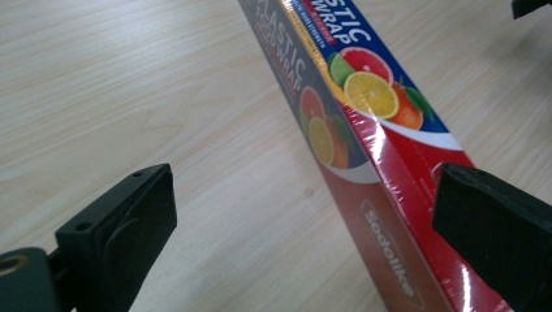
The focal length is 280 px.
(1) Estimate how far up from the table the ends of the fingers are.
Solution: ~6.0 cm
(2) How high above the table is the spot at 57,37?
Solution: ~0.0 cm
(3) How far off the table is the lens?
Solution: ~16.1 cm
